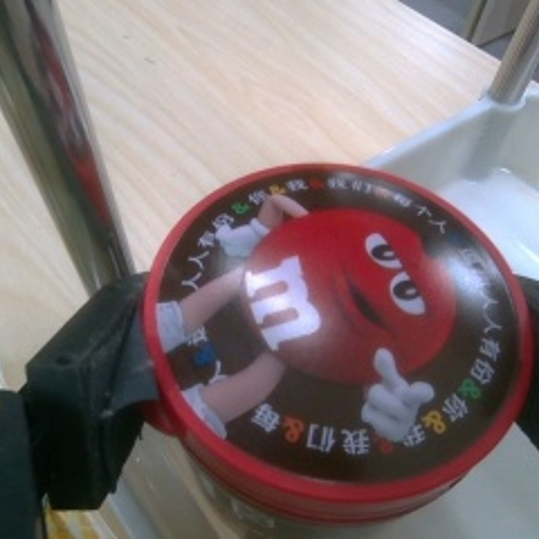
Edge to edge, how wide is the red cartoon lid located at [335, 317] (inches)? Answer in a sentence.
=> In reality, the red cartoon lid located at [335, 317] is 2.4 in wide.
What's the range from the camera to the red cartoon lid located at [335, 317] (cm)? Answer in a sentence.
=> In this image, the depth of the red cartoon lid located at [335, 317] is roughly 7.7 cm.
